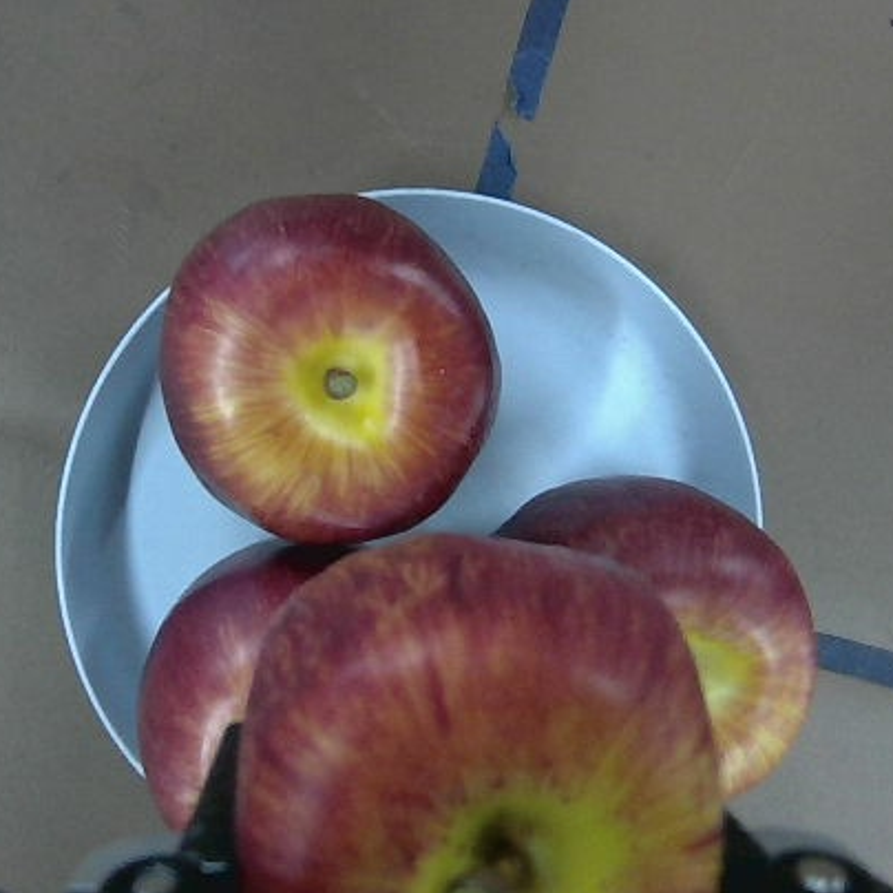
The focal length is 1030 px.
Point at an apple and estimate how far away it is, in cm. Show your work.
Position in the image: (330, 365)
Endpoints: (329, 195), (329, 542)
Apparent size = 542 - 195 = 347 px
Real size ≈ 7.5 cm
Depth = focal length × real size / apparent size = 1030 × 7.5 / 347 = 22.3 cm
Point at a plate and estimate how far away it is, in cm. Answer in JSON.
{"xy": [615, 387], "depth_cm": 28.1}
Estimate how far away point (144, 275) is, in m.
0.275
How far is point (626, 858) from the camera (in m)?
0.110
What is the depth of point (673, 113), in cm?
28.1
